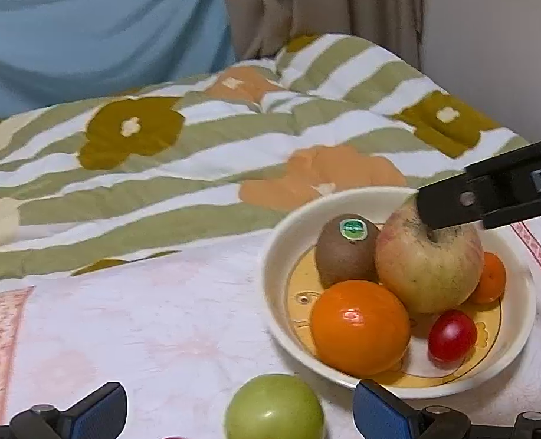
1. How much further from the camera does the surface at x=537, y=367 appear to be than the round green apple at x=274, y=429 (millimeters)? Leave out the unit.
52
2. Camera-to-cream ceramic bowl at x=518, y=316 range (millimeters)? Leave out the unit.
261
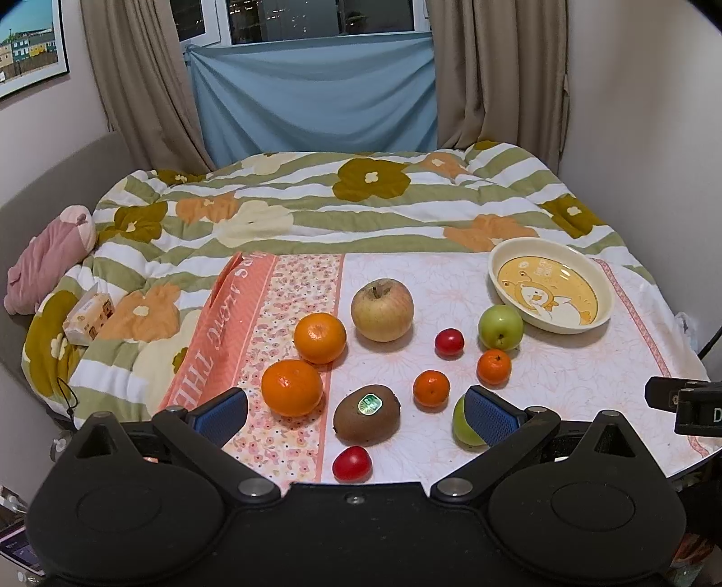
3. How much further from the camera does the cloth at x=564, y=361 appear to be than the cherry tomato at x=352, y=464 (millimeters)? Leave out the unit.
78
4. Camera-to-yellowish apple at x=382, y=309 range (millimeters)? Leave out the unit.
361
